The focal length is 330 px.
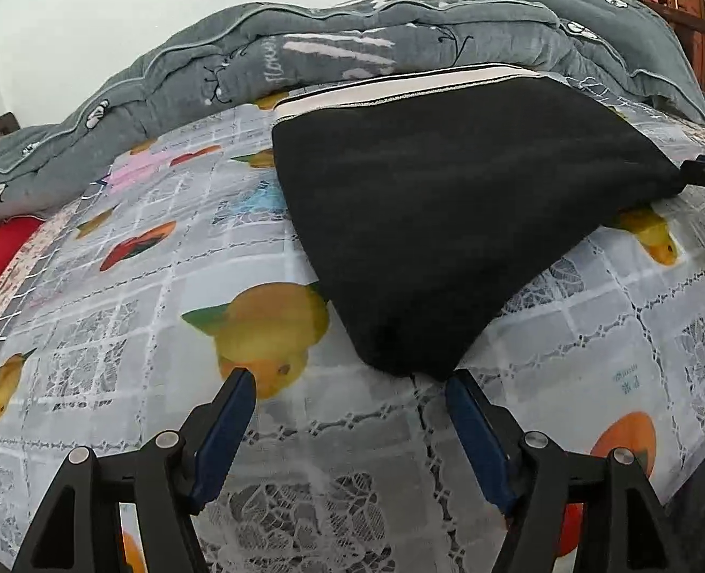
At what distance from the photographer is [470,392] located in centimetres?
9.5

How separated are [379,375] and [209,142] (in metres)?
0.461

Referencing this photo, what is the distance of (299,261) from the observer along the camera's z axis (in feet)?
0.589

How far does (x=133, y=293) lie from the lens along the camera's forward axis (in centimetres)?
18.7

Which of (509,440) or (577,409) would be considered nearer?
(509,440)

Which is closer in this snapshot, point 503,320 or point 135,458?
point 135,458

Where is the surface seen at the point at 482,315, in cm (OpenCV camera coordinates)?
(5.5, 1.2, 13.1)

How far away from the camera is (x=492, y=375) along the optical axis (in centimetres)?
12.1

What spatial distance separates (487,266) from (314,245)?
8.6 cm

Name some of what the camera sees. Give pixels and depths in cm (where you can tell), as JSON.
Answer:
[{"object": "grey quilt", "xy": [355, 50], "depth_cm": 42.9}, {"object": "fruit-print bedsheet", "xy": [140, 291], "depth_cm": 18.6}, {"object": "black pants", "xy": [452, 215]}]

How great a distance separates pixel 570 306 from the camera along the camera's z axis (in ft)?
0.432

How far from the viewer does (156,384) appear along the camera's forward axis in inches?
5.28

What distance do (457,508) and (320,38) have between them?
1.927 ft

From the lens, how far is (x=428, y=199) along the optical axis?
0.166 meters

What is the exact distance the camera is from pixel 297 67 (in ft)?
1.465

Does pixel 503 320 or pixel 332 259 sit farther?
pixel 332 259

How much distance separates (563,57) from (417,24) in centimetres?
31.8

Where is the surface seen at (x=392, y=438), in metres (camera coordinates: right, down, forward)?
(0.015, 0.056, 0.111)
